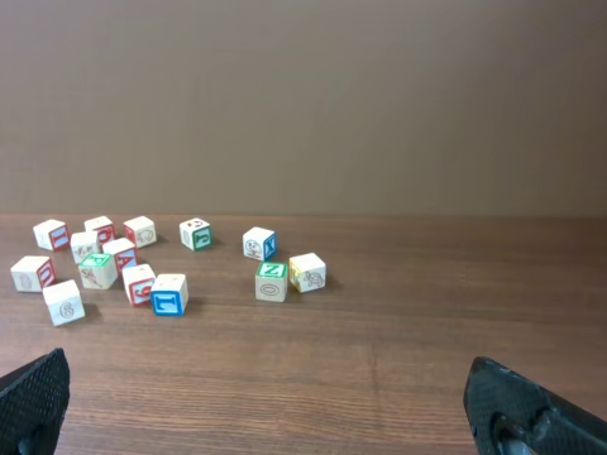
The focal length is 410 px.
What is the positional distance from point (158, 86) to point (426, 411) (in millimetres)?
504

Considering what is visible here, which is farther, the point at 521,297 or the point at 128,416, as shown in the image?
the point at 521,297

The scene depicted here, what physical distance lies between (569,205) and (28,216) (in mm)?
836

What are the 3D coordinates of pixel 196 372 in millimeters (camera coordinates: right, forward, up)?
(-91, 341, -123)

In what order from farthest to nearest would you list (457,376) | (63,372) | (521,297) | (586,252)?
(586,252), (521,297), (457,376), (63,372)

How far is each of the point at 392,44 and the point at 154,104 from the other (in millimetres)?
331

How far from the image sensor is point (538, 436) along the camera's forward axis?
0.074 meters

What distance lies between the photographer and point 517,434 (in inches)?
3.15

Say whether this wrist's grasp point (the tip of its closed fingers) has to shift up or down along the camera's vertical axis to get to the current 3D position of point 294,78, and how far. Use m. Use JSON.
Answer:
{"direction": "up", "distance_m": 0.235}

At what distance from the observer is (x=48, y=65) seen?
0.536 metres

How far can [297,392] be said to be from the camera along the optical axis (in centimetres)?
32.7

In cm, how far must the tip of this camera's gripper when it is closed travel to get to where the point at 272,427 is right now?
23.1

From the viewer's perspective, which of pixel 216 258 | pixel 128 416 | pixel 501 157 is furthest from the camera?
pixel 501 157

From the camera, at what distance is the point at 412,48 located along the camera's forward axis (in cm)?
54.0

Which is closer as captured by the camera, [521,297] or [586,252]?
[521,297]

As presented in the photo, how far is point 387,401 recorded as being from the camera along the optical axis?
0.324 meters

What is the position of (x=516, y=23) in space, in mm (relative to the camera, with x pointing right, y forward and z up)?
(264, 531, 255)

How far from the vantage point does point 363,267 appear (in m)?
0.505

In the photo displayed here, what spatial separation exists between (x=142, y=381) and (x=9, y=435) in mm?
285

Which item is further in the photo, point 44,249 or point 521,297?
point 44,249

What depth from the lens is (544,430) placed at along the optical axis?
0.073 meters

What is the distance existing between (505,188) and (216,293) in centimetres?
45.2

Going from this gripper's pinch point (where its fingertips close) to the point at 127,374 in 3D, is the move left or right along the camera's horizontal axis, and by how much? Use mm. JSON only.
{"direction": "left", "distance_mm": 141}

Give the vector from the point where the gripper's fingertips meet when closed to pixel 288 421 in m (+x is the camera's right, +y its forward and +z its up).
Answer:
(-0.003, 0.207, -0.109)

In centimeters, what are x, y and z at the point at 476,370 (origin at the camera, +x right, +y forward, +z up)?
(3.8, 9.4, -3.2)

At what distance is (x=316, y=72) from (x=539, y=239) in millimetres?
377

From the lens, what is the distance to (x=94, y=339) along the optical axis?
37.0cm
